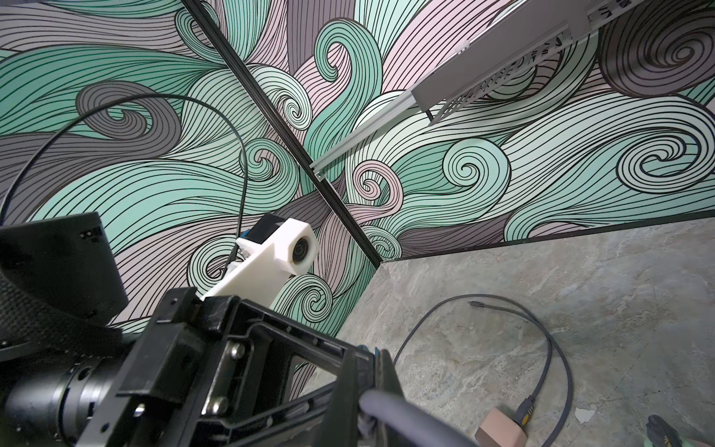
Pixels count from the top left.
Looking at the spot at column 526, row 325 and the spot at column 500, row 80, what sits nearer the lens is the spot at column 500, row 80.
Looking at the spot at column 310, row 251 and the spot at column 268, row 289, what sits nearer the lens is the spot at column 268, row 289.
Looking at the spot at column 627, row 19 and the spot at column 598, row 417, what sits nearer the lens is the spot at column 598, row 417.
